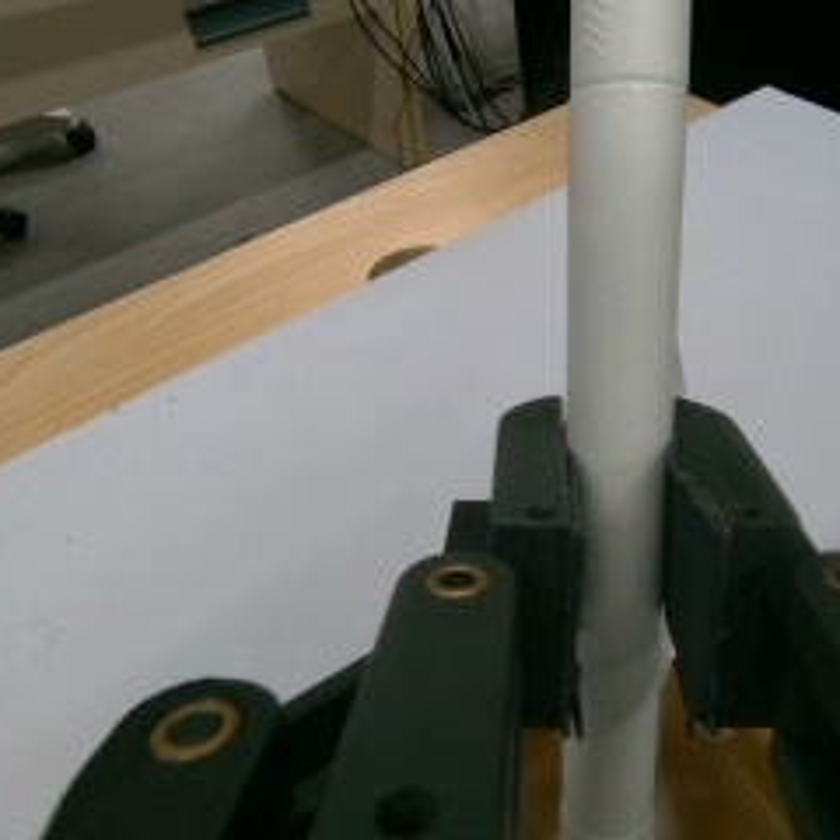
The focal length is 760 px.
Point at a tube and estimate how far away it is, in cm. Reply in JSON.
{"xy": [631, 351], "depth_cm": 8.7}
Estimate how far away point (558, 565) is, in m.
0.077
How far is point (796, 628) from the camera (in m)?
0.070
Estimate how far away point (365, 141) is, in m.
1.749
